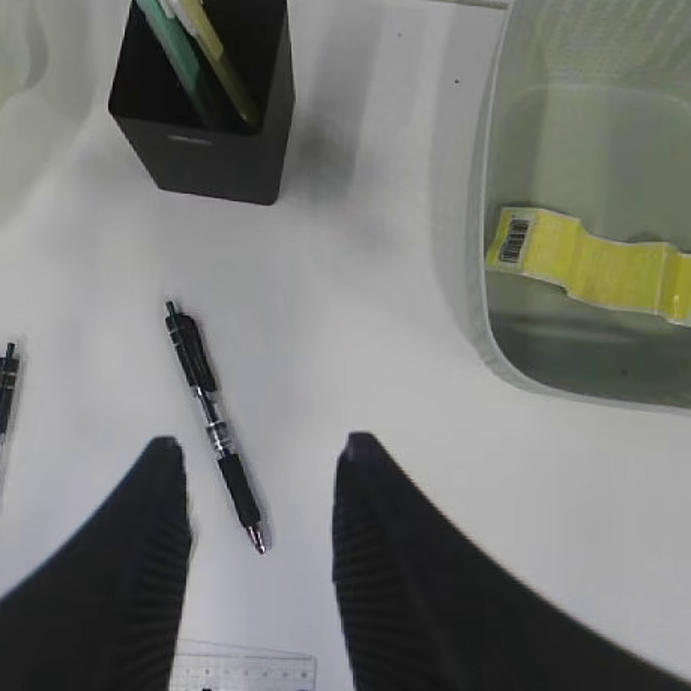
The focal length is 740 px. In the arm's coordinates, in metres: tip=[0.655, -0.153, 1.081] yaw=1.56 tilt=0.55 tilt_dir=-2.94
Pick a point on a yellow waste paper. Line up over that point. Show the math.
Yellow waste paper: at (538, 244)
Where the gripper would land: (312, 401)
Offset right in the picture ≈ 0.121 m
Offset up in the picture ≈ 0.083 m
Picture right, in the arm's axes = (cos(yaw), sin(yaw)) = (cos(1.56), sin(1.56)) = (0.011, 1.000)
Picture up, in the arm's axes = (-sin(yaw), cos(yaw)) = (-1.000, 0.011)
Move = offset right · picture right + offset up · picture up = 0.121 · (0.011, 1.000) + 0.083 · (-1.000, 0.011) = (-0.082, 0.122) m
Goal = tip + move = (0.655, -0.153) + (-0.082, 0.122) = (0.573, -0.031) m
Length of the move = √((-0.082)² + 0.122²) = 0.147 m
Already lined up (within 0.02 m)? 0.147 ≥ 0.02, so no
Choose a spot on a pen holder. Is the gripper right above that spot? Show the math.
Pen holder: at (191, 158)
Where the gripper would land: (312, 401)
Offset right in the picture ≈ -0.058 m
Offset up in the picture ≈ 0.125 m
Picture right, in the arm's axes = (cos(yaw), sin(yaw)) = (cos(1.56), sin(1.56)) = (0.011, 1.000)
Picture up, in the arm's axes = (-sin(yaw), cos(yaw)) = (-1.000, 0.011)
Move = offset right · picture right + offset up · picture up = -0.058 · (0.011, 1.000) + 0.125 · (-1.000, 0.011) = (-0.126, -0.057) m
Goal = tip + move = (0.655, -0.153) + (-0.126, -0.057) = (0.529, -0.210) m
Length of the move = √((-0.126)² + (-0.057)²) = 0.138 m
Lined up (within 0.02 m)? 0.138 ≥ 0.02, so no
